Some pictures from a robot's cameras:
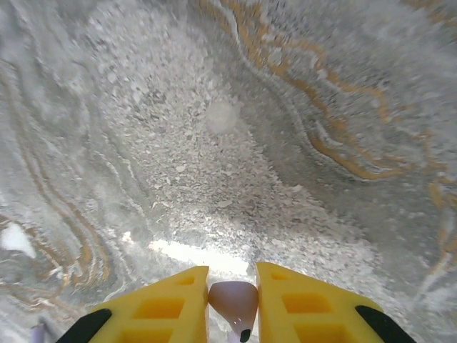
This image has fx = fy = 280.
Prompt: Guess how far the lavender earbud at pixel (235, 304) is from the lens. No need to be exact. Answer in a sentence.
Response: The distance between the camera and the lavender earbud at pixel (235, 304) comes out to 87 mm.

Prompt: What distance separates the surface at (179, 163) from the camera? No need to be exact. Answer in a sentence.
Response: The estimated depth of the surface at (179, 163) from the camera is 114 mm.

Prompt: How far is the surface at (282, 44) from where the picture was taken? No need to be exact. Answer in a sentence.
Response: The surface at (282, 44) lies at roughly 96 mm from the camera.

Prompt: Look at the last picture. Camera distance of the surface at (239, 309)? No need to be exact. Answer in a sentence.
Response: The surface at (239, 309) is at a depth of 86 mm.

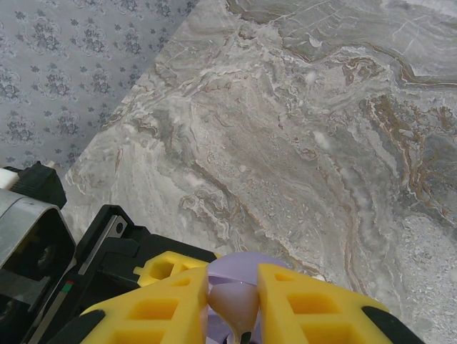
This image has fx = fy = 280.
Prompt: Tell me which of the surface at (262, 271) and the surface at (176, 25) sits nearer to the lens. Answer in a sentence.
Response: Between the surface at (262, 271) and the surface at (176, 25), the one closer to the camera is the surface at (262, 271).

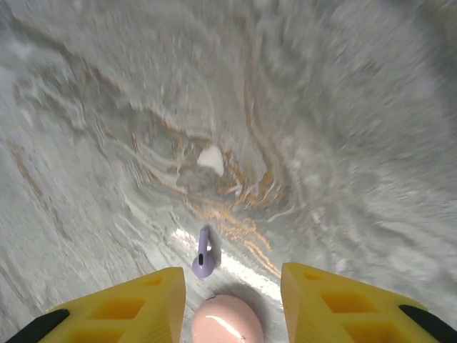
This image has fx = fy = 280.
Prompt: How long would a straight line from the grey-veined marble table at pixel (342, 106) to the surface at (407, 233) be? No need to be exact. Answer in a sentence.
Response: The distance of the grey-veined marble table at pixel (342, 106) from the surface at (407, 233) is about 79 mm.

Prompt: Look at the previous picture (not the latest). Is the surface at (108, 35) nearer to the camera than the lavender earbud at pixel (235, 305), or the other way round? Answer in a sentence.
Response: In the comparison between the lavender earbud at pixel (235, 305) and the surface at (108, 35), the closer to the camera is the lavender earbud at pixel (235, 305).

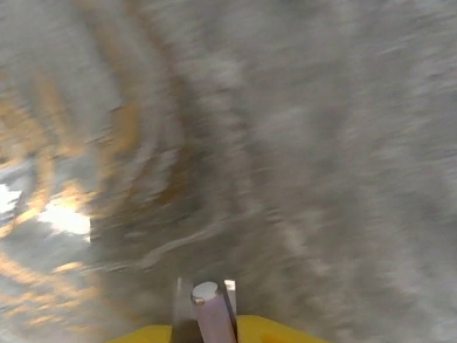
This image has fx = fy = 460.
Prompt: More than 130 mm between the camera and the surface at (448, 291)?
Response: No.

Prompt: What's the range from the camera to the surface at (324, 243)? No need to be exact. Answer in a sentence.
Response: The estimated depth of the surface at (324, 243) from the camera is 88 mm.

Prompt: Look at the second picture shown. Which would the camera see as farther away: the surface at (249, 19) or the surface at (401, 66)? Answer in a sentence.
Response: Of the surface at (249, 19) and the surface at (401, 66), the camera is farther from the surface at (249, 19).

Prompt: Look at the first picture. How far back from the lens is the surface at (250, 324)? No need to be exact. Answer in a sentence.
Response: The surface at (250, 324) is at a depth of 88 mm.

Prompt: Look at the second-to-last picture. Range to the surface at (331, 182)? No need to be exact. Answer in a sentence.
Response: Relative to the camera, the surface at (331, 182) sits at a depth of 164 mm.

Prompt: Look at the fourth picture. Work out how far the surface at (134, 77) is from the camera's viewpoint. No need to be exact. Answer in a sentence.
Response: Seen from the camera, the surface at (134, 77) lies at a depth of 75 mm.

